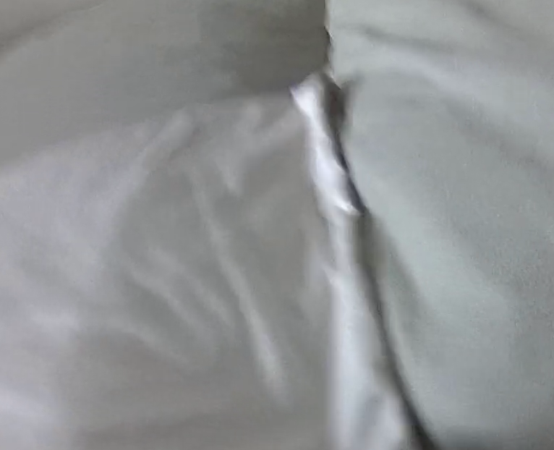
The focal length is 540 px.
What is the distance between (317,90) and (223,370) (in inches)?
5.98

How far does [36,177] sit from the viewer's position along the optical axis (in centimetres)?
29.5

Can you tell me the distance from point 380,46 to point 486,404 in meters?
0.17

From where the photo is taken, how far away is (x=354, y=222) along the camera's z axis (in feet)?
0.66

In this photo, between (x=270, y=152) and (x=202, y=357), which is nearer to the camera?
(x=202, y=357)

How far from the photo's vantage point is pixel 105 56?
1.235 ft

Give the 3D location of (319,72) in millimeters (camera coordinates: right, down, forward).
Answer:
(20, -85, 290)

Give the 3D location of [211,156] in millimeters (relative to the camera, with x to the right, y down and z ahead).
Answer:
(-32, -33, 257)

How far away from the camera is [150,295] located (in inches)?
8.00

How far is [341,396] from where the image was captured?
163 mm

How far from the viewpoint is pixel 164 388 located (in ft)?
0.57

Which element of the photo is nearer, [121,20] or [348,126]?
[348,126]

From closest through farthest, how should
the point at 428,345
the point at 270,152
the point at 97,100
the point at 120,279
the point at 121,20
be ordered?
the point at 428,345 → the point at 120,279 → the point at 270,152 → the point at 97,100 → the point at 121,20

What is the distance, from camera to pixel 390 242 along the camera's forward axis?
7.45 inches

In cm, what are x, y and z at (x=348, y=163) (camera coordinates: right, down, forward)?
(2.9, -2.6, 22.4)

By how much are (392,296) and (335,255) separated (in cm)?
3.1

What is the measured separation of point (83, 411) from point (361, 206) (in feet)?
0.42

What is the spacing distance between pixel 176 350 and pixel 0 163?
0.22 m

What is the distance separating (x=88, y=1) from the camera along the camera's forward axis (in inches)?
18.78

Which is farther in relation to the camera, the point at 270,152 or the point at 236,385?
the point at 270,152

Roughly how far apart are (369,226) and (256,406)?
0.258 feet

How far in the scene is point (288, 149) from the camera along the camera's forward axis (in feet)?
0.82

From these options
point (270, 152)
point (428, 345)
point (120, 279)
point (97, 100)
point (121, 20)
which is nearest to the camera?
point (428, 345)
